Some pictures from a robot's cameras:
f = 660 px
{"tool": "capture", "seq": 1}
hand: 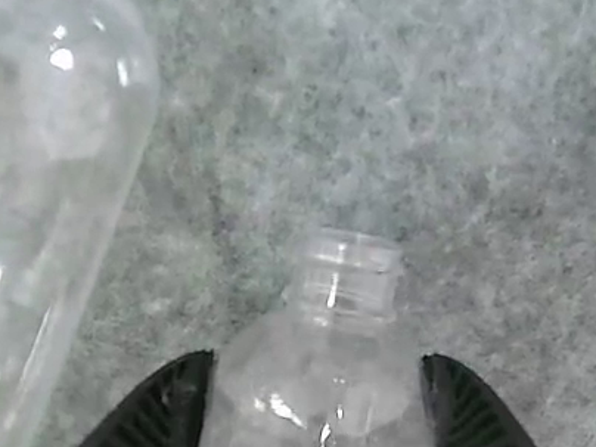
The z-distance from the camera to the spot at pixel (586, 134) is 13.5 cm.
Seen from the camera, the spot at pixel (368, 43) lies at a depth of 12.7 cm.
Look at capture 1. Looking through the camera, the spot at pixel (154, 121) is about 12.6 cm away.
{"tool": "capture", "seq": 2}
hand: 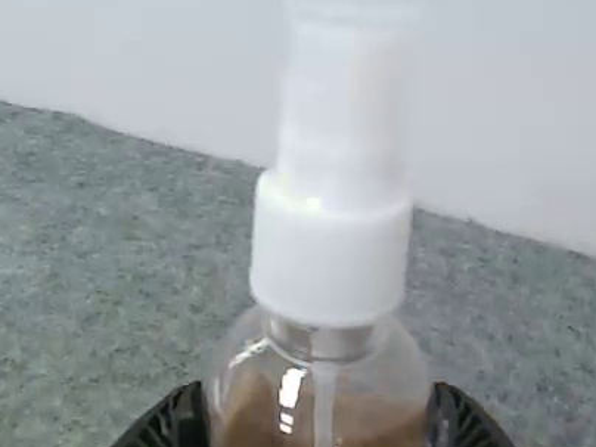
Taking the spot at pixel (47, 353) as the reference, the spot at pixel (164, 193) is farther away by 10.0 cm.
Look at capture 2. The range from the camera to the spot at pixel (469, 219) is 37.2 cm.
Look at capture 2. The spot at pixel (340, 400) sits 11.0 cm from the camera.
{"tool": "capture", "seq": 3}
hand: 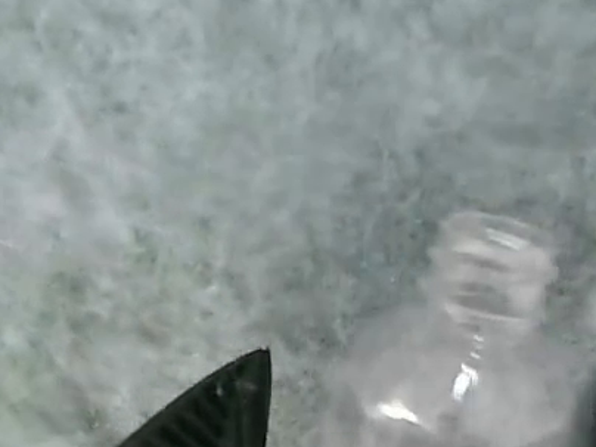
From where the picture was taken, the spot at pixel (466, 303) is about 12.0 cm away.
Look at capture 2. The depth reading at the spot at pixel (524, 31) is 31.2 cm.
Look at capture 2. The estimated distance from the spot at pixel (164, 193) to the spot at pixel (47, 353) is 12.5 cm.
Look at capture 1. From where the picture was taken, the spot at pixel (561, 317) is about 14.3 cm away.
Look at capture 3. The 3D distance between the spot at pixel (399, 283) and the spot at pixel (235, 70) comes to 5.2 cm.
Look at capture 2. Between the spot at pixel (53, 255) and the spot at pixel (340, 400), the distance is 25.1 cm.
